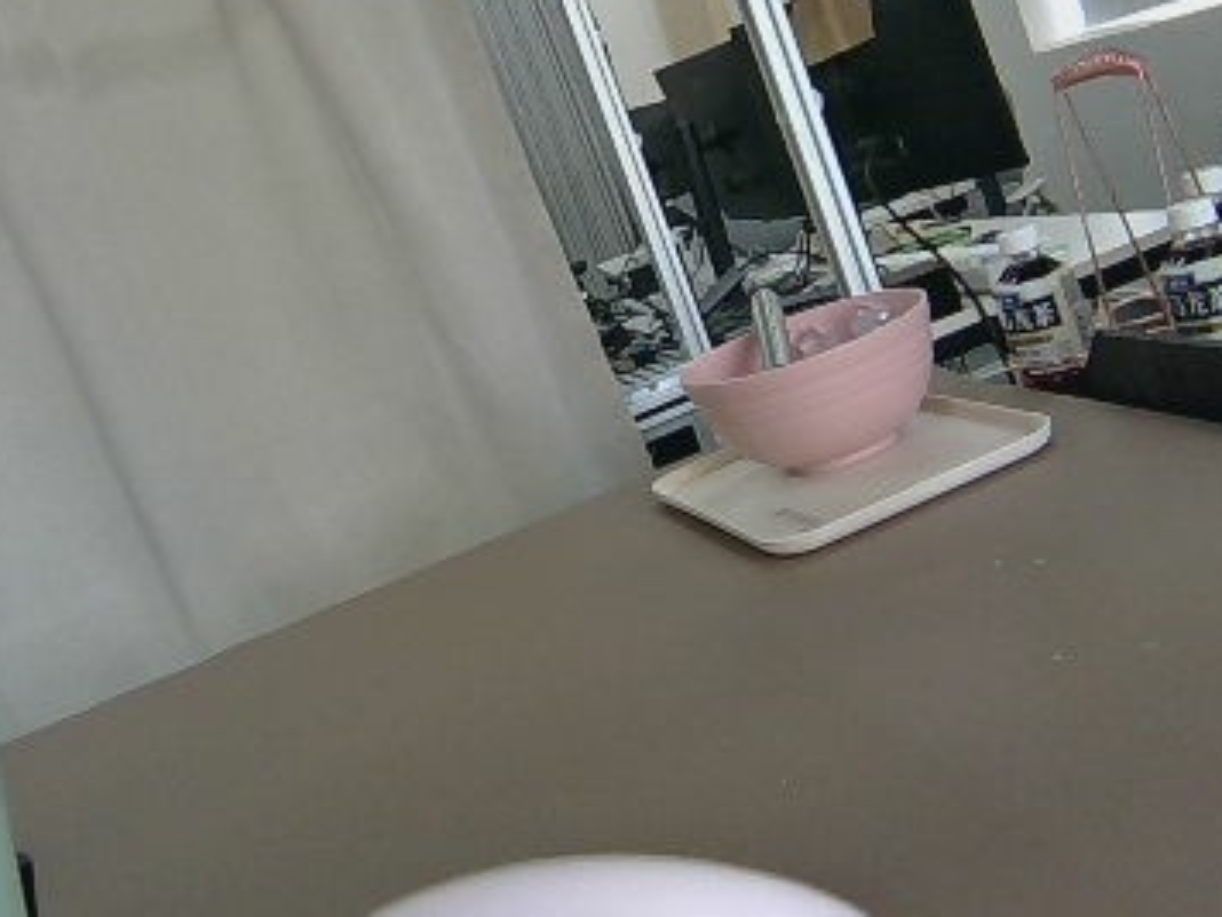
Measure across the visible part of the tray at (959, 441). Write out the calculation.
Physical size ≈ 25.4 cm
Opposite edges: (696, 517), (1049, 428)
Apparent size = sqrt((1049 - 696)^2 + (517 - 428)^2) = 364 px
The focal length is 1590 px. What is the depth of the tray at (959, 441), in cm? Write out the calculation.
Distance from the camera = focal length * physical size / apparent size = 1590 * 25.4 / 364 = 111.0 cm
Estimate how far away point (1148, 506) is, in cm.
89.0
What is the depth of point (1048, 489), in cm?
97.6
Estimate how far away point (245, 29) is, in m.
1.936
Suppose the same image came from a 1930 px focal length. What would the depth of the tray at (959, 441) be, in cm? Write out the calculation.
Distance from the camera = focal length * physical size / apparent size = 1930 * 25.4 / 364 = 134.7 cm
